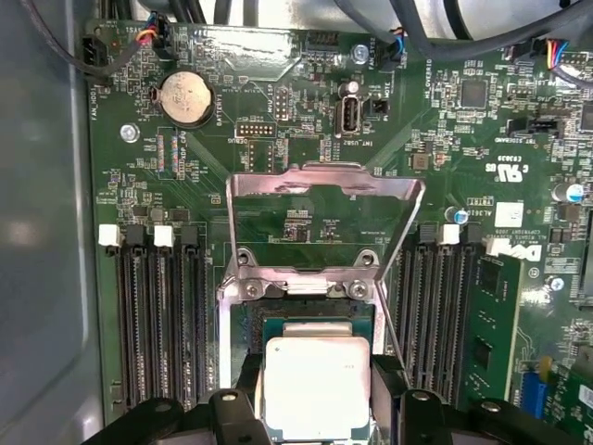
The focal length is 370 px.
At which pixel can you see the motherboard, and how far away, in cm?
(445, 130), 16.2 cm

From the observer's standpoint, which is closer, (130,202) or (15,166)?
(15,166)

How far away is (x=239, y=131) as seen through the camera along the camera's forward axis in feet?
0.508

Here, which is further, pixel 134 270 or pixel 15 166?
pixel 134 270

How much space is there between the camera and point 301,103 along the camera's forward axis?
15.5 cm

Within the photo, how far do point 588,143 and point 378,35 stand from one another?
120 mm

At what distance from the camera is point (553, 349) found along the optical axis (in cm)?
18.1

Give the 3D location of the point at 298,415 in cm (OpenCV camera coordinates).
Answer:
(0.2, 7.6, 14.9)

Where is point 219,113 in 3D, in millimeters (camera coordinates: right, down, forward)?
(-32, -48, 153)

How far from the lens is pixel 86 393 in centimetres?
15.6

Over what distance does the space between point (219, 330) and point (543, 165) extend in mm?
166

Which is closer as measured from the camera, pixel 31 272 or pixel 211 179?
pixel 31 272

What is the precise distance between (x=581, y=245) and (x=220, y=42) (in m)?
0.190

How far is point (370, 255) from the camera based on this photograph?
168 millimetres

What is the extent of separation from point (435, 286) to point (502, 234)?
4.1 centimetres

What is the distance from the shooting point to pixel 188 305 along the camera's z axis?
0.161m

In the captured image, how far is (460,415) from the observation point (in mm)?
110

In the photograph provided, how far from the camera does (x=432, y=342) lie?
0.563ft
